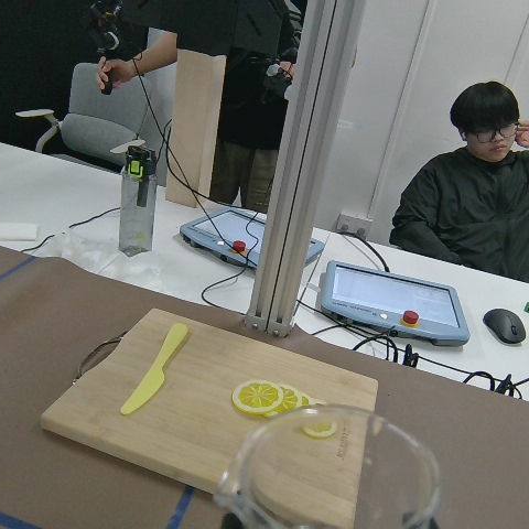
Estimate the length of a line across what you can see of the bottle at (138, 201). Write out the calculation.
Physical span ~ 6.5 cm
Endpoints: (121, 200), (154, 202)
Span in the image = sqrt((154 - 121)**2 + (202 - 200)**2) = 33 px
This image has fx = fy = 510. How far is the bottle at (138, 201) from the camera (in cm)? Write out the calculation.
Distance from the camera = focal length * physical span / span in the image = 510 * 6.5 / 33 = 100.5 cm
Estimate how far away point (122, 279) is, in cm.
92.8
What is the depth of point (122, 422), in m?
0.531
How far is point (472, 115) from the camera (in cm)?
166.6
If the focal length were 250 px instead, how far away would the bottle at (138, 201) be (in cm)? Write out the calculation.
Distance from the camera = focal length * physical span / span in the image = 250 * 6.5 / 33 = 49.2 cm
